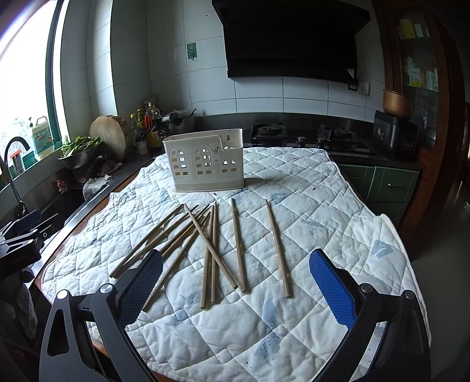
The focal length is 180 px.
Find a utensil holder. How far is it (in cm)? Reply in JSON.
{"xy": [206, 160], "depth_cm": 41.5}
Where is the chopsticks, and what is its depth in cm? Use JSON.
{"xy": [211, 249], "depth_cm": 28.4}
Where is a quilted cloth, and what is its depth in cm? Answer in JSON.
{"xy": [323, 206], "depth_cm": 36.7}
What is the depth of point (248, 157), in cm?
63.1
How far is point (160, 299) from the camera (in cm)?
21.3
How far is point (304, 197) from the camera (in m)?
0.400
